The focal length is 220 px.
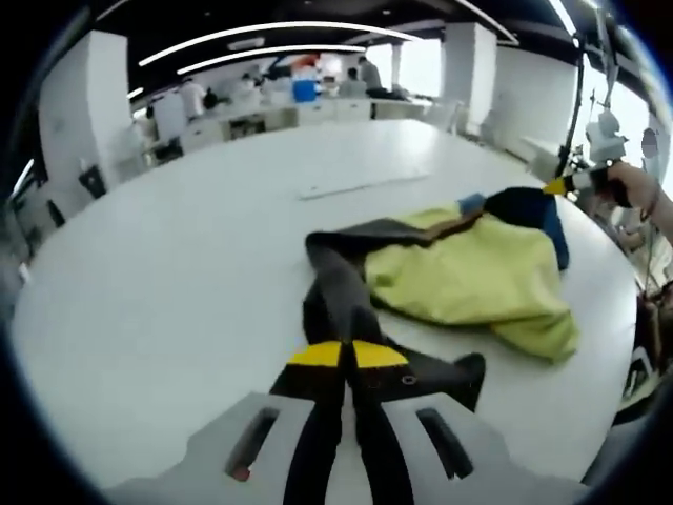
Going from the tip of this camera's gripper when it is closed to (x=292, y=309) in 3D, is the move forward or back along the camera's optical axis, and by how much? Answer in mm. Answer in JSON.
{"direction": "forward", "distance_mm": 79}

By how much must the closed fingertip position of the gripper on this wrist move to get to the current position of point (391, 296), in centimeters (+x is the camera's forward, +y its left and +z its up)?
(7.4, -4.5, 0.6)

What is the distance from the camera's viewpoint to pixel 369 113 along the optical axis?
2116mm

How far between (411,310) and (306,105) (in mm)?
2180

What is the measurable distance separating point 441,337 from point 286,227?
0.232m

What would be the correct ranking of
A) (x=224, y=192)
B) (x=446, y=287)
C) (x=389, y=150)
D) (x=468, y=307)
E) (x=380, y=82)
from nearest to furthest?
(x=468, y=307) < (x=446, y=287) < (x=224, y=192) < (x=389, y=150) < (x=380, y=82)

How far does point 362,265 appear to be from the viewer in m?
0.226

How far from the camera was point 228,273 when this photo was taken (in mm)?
237

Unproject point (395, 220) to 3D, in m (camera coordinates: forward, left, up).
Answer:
(0.277, -0.065, 0.034)

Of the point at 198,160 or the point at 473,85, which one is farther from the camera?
the point at 473,85

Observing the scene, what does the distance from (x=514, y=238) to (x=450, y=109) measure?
249.1 cm

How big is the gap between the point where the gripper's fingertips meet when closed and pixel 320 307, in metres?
0.052

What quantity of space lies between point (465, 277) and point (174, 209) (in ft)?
1.672

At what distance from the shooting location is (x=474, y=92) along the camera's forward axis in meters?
2.824

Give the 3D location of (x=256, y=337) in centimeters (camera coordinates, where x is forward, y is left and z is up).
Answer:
(17.9, 8.0, -8.1)

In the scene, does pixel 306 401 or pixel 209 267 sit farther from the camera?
pixel 209 267

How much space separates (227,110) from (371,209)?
2.490m

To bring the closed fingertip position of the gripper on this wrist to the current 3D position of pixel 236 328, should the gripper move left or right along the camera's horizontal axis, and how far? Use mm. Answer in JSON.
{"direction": "left", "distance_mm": 100}

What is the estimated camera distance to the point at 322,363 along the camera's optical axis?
0.293ft

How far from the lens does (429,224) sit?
0.284 metres

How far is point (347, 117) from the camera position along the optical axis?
2.047m

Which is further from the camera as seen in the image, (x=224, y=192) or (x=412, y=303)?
(x=224, y=192)

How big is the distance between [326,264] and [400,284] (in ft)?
0.238

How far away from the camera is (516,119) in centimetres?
290.5

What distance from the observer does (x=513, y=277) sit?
0.568 ft

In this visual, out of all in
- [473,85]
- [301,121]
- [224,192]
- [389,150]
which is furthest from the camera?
[473,85]

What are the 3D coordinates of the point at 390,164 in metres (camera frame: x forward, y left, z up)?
(0.476, -0.104, 0.187)
